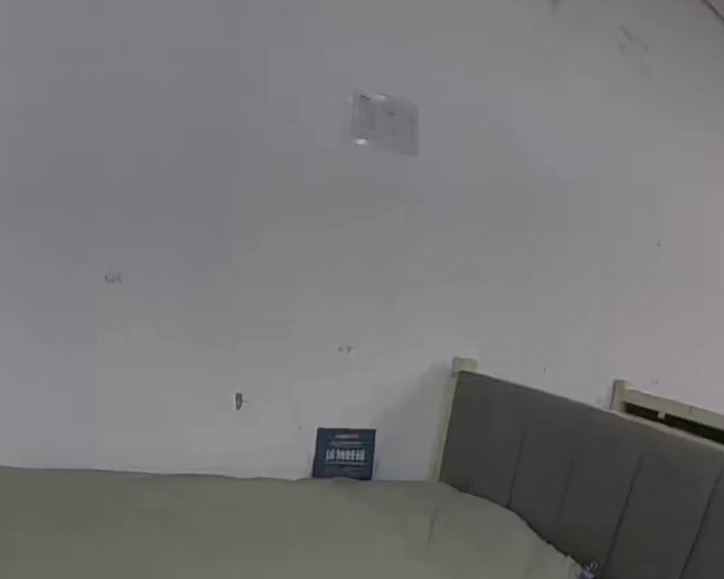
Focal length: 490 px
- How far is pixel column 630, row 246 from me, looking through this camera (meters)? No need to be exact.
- 1.82 meters
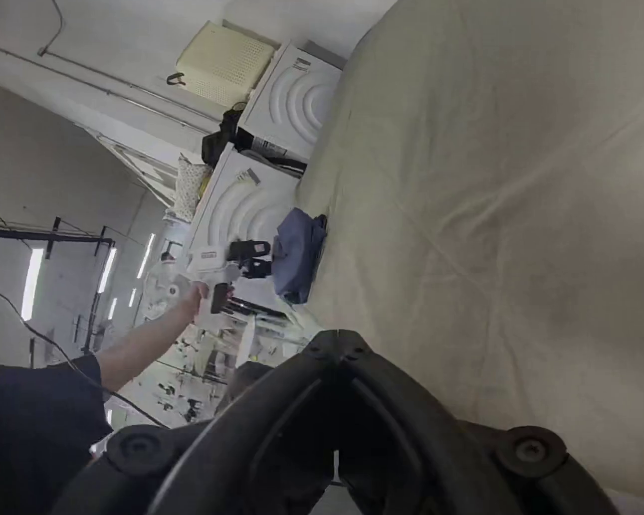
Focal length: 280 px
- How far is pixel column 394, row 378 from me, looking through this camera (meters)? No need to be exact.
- 0.08 meters
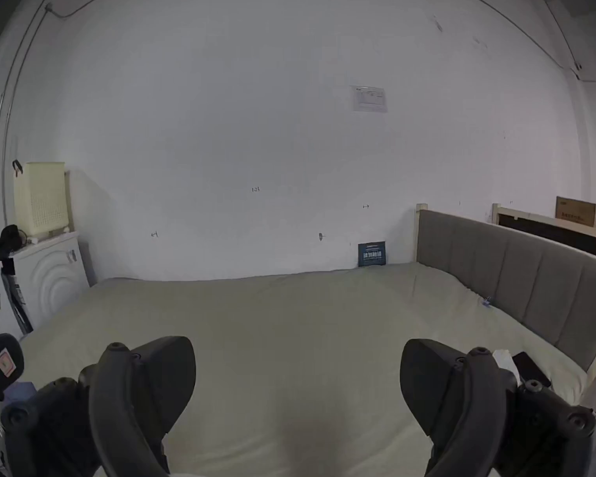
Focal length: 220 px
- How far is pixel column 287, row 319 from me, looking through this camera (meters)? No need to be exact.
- 0.77 meters
